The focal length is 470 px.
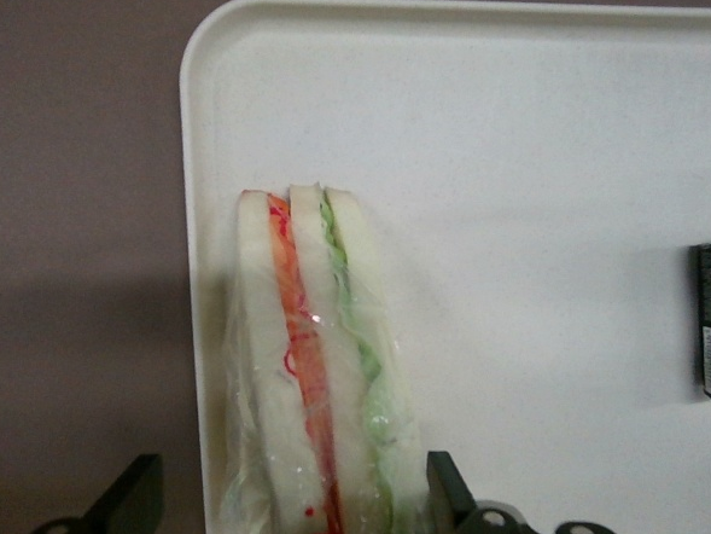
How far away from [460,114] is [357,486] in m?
0.153

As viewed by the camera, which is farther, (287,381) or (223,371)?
(223,371)

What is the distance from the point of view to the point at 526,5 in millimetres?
194

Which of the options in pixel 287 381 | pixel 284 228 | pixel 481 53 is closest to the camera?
pixel 287 381

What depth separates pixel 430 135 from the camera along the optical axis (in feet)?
0.665

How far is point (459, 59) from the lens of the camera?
20.1cm

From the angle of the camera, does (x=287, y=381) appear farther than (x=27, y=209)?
No

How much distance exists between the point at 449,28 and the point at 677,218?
0.136 meters

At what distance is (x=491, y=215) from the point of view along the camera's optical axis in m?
0.208

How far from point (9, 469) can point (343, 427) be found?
0.167 metres

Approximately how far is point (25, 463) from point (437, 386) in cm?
18.5

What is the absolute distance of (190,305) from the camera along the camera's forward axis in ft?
0.667

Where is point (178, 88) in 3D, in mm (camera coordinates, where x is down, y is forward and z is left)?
(-74, 195, 73)

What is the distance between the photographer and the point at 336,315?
6.25 inches

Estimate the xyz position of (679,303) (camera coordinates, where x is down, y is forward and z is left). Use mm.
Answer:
(18, 219, -154)

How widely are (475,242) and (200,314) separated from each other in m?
0.122

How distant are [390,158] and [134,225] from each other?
112 millimetres

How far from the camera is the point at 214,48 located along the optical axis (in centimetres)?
19.0

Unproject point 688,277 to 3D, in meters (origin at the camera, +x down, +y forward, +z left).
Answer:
(0.005, 0.218, -0.158)

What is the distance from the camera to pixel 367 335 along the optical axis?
15.7 centimetres

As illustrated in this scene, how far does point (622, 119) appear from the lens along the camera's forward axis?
209 mm

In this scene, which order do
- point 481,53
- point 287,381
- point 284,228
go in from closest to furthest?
point 287,381, point 284,228, point 481,53
